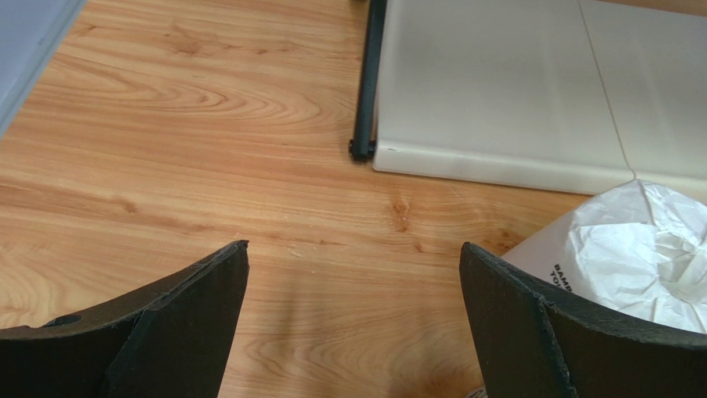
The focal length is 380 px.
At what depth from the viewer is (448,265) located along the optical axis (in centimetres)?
29.7

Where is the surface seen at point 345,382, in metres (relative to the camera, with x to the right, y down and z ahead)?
(-0.006, 0.123, 0.250)

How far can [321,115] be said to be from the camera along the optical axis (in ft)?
1.14

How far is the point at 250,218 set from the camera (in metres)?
0.29

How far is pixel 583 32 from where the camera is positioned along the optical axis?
1.351 ft

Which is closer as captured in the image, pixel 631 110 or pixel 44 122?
pixel 44 122

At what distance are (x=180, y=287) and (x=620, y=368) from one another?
0.09 metres

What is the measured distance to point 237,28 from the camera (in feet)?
1.25

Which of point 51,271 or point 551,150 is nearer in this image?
point 51,271

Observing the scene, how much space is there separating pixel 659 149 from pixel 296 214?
0.34 meters

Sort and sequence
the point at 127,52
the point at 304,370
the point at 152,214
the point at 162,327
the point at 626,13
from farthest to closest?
the point at 626,13
the point at 127,52
the point at 152,214
the point at 304,370
the point at 162,327

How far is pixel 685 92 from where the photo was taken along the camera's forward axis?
1.276 feet

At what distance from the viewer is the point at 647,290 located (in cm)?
18.0

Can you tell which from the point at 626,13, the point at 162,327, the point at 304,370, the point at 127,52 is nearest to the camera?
the point at 162,327

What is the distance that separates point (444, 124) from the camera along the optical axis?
1.073 ft

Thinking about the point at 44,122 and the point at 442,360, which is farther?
the point at 44,122

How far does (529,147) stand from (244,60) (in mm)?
275

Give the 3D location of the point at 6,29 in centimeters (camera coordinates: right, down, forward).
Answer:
(-30.0, -14.6, 32.7)

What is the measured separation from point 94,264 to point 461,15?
40.4 cm

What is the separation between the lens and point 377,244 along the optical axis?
0.30 metres

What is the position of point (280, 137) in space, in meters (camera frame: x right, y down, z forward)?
(-0.063, -0.053, 0.330)

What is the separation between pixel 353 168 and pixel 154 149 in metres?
0.17
